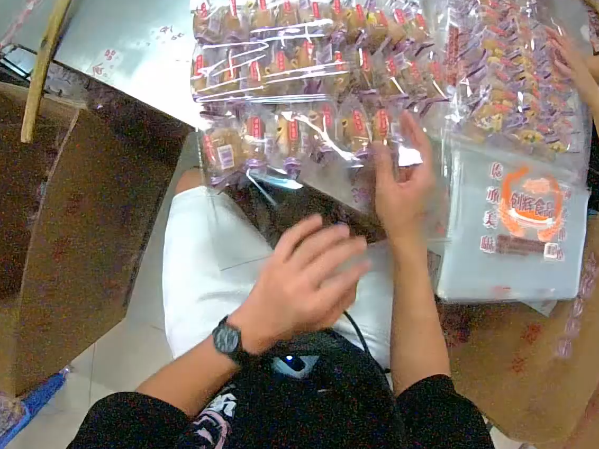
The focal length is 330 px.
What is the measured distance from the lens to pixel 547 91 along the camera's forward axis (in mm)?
416

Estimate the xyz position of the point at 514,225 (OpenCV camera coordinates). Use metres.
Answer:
(0.371, 0.005, 0.475)

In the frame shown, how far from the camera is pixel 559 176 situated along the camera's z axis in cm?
48.6

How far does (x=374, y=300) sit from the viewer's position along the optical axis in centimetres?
53.6

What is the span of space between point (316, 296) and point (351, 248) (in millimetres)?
59

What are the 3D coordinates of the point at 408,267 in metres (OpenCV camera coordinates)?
(0.128, 0.051, 0.367)

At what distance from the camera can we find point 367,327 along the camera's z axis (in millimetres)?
502

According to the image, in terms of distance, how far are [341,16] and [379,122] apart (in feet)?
0.52

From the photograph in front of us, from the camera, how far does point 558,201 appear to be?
1.607ft

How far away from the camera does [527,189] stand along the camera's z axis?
18.78 inches

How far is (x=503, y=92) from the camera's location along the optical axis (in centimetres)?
41.5

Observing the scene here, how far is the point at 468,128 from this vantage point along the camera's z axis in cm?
46.6

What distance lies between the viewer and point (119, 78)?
387 mm

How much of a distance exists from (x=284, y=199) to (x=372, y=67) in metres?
0.21

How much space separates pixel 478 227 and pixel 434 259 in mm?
96

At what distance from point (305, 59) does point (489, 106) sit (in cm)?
28.4

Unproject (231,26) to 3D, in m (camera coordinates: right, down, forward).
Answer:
(-0.087, -0.250, 0.351)

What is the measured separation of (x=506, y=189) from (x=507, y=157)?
0.180 ft
